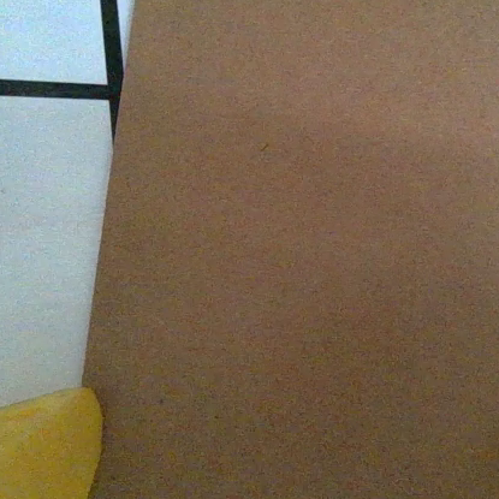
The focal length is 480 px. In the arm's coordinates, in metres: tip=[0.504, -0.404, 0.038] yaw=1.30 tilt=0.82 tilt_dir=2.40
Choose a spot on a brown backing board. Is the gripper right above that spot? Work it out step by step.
Brown backing board: at (407, 213)
Spot straight below the gripper: (322, 415)
Error right in the picture ~ 0.014 m
Error up in the picture ~ 0.041 m
Picture right, in the arm's axes = (cos(yaw), sin(yaw)) = (cos(1.30), sin(1.30)) = (0.267, 0.964)
Picture up, in the arm's axes = (-sin(yaw), cos(yaw)) = (-0.964, 0.267)
Move = error right * picture right + error up * picture up = 0.014 * (0.267, 0.964) + 0.041 * (-0.964, 0.267) = (-0.036, 0.024) m
Target = tip + move = (0.504, -0.404) + (-0.036, 0.024) = (0.468, -0.380) m
Length of the move = sqrt((-0.036)**2 + 0.024**2) = 0.043 m
Lined up (within 0.02 m)? 0.043 >= 0.02, so no
